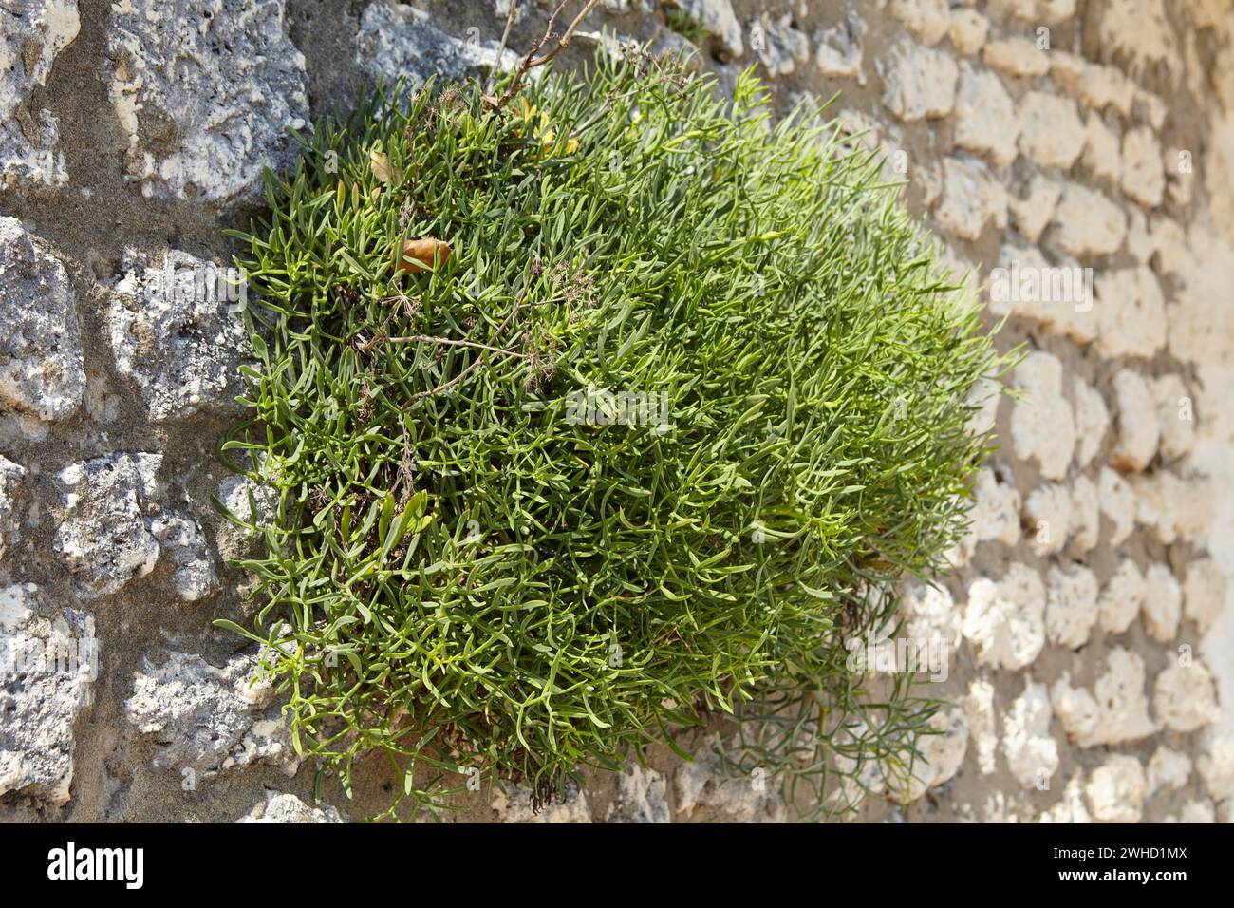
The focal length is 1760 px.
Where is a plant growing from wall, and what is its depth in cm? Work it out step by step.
Pixel: (597, 431)
Opposite edges: (239, 468), (1004, 364)
Size in the image = √((1004 − 239)² + (468 − 364)²) = 772 px
Physical size ≈ 54.5 cm
Distance from the camera = focal length × physical size ÷ size in the image = 1760 × 54.5 ÷ 772 = 124.2 cm
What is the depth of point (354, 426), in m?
1.20
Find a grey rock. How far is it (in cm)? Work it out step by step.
Pixel: (179, 332)
Opposite edges: (163, 255), (196, 411)
Size in the image = √((196 − 163)² + (411 − 255)²) = 159 px
Physical size ≈ 10.9 cm
Distance from the camera = focal length × physical size ÷ size in the image = 1760 × 10.9 ÷ 159 = 120.7 cm
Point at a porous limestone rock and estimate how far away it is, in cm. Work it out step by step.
Pixel: (209, 715)
Opposite edges: (134, 690), (299, 757)
Size in the image = √((299 − 134)² + (757 − 690)²) = 178 px
Physical size ≈ 12.2 cm
Distance from the camera = focal length × physical size ÷ size in the image = 1760 × 12.2 ÷ 178 = 120.6 cm
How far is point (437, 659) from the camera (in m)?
1.16
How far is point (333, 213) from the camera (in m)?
1.23
